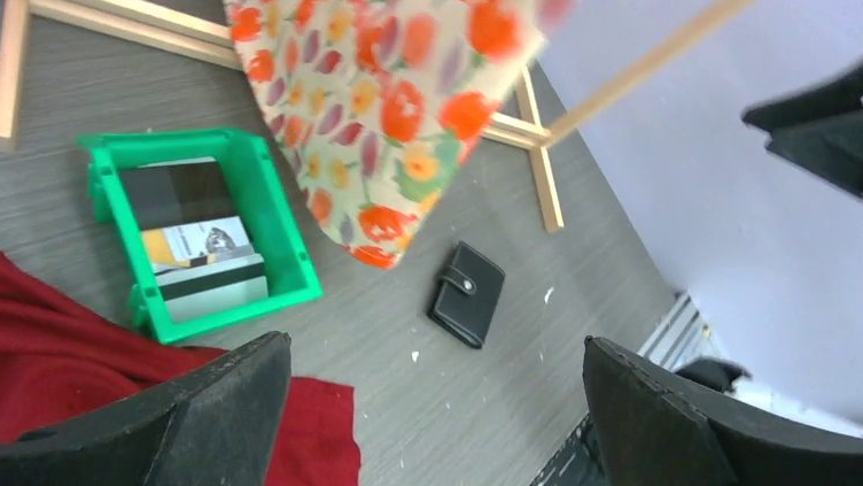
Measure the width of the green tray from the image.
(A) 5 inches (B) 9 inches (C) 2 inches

(A)

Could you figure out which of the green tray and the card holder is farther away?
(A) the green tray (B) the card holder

(B)

